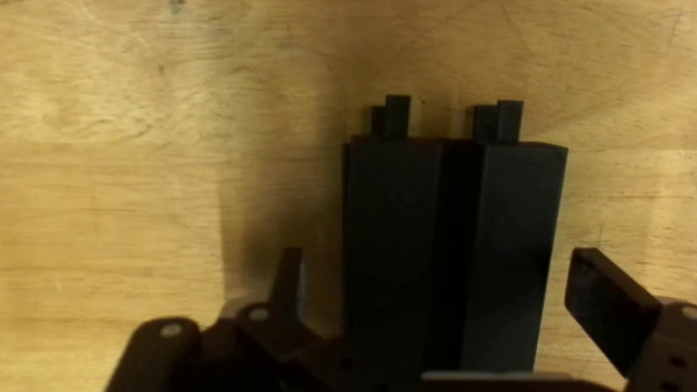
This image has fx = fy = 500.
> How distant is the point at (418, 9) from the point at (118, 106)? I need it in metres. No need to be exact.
0.10 m
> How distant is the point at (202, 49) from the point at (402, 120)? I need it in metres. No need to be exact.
0.07 m
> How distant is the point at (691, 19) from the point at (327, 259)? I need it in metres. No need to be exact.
0.15 m
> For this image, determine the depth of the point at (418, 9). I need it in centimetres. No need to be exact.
16 cm
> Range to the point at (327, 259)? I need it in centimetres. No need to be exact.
18 cm
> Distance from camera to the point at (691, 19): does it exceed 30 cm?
No
